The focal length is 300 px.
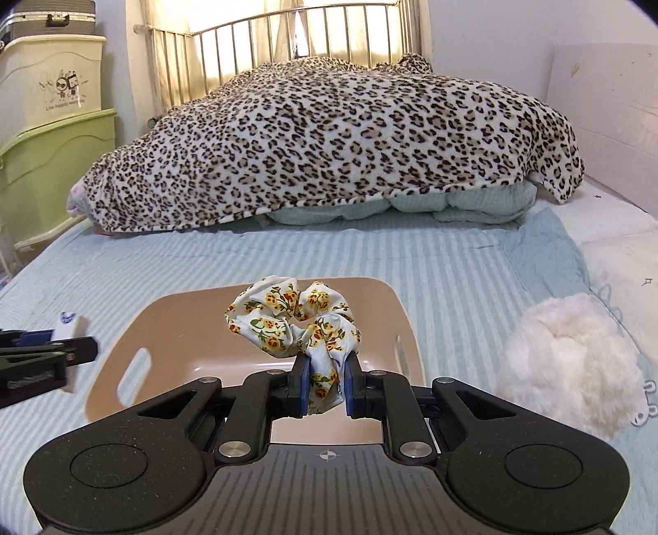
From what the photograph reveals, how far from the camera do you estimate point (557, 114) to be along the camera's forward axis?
475mm

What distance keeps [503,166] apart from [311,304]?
613mm

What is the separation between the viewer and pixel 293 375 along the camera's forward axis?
10.1 cm

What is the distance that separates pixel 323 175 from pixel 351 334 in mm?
568

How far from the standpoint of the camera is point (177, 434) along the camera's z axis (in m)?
0.059

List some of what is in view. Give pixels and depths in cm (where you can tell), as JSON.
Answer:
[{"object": "floral scrunchie", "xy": [288, 321], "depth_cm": 13.5}, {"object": "fluffy white cushion", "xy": [572, 362], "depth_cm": 21.1}, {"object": "box", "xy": [72, 329]}, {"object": "leopard-print blanket", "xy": [329, 140], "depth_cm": 58.9}]

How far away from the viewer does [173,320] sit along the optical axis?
1.146 feet

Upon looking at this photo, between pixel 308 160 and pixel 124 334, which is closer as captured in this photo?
pixel 124 334

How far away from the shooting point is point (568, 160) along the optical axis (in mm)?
510

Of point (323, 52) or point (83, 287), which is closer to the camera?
point (83, 287)

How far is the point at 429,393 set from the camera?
8.7 cm

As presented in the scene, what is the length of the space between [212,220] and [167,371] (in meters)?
0.476

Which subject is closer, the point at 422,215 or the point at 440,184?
the point at 440,184

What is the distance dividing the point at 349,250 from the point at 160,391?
0.440 meters

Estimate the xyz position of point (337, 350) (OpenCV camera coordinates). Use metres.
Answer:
(0.004, 0.024, 0.120)

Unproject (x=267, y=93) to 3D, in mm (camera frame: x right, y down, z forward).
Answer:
(-146, -477, 632)

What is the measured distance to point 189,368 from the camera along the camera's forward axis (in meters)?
0.379

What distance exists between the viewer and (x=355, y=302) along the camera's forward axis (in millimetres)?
339
